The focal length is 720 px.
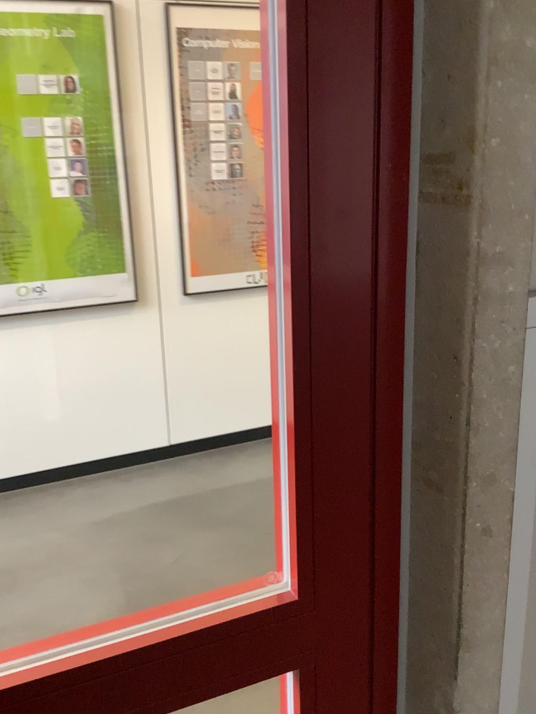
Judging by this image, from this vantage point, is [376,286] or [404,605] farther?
[404,605]

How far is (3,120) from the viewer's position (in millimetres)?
2960

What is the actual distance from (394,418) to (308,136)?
317 millimetres

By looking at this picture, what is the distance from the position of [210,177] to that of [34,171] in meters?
0.80

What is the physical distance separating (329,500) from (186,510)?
2.55 meters

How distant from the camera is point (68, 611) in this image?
2543 millimetres

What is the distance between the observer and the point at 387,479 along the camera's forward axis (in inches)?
32.1

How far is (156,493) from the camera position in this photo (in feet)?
11.1

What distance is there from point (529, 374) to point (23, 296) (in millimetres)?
2770

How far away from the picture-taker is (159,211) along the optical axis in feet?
11.0

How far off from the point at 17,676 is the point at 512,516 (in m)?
0.55

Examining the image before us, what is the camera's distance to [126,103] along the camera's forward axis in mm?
3143

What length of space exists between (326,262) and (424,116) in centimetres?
17

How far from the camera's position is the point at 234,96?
131 inches

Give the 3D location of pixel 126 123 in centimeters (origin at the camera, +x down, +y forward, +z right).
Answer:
(-103, 317, -63)

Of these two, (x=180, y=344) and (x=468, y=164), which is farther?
(x=180, y=344)

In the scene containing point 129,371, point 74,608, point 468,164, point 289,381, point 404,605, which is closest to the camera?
point 468,164

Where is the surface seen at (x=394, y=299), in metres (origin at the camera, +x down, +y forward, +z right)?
(-0.06, 0.75, 0.13)

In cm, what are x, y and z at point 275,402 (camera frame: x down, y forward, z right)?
(5, 75, 1)

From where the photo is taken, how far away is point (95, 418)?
352 centimetres

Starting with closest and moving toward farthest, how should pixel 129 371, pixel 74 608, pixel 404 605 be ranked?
pixel 404 605, pixel 74 608, pixel 129 371

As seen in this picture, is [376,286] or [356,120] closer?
[356,120]

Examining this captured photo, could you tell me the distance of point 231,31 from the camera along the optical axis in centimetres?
324
